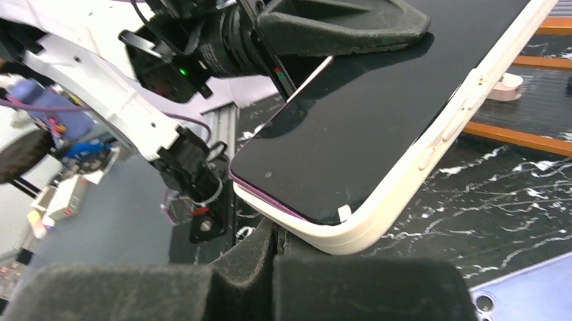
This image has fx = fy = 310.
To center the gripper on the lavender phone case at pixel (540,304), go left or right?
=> Pretty sure it's right.
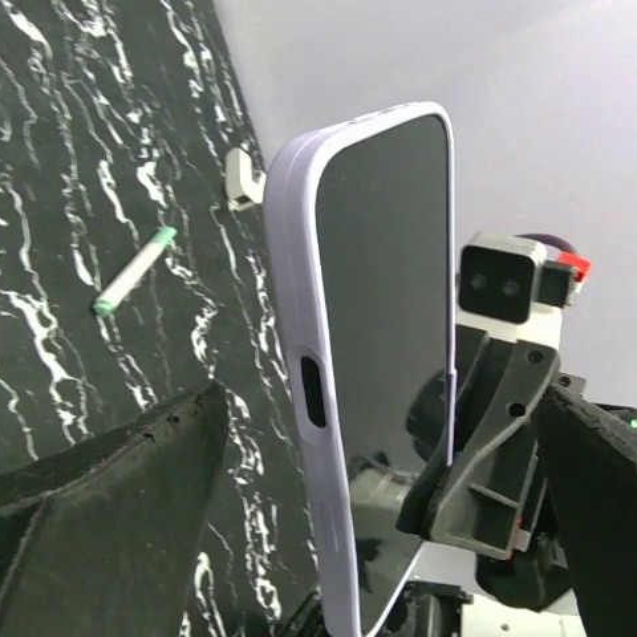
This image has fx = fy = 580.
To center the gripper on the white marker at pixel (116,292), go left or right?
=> Pretty sure it's left.
